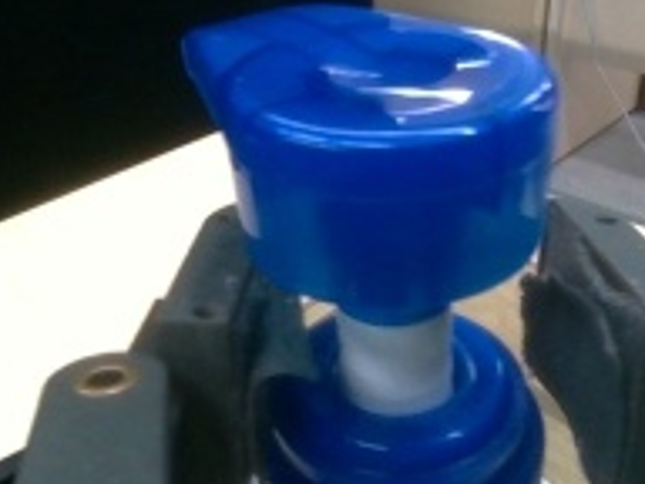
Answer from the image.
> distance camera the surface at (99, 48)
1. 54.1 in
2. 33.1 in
1
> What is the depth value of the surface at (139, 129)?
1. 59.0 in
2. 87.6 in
1
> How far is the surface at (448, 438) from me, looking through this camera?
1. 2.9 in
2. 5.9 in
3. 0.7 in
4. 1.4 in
1
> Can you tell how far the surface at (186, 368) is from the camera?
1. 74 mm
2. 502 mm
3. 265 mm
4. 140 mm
1
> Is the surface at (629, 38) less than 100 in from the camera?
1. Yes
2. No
1
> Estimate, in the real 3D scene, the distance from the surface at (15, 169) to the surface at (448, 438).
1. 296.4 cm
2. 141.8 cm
2
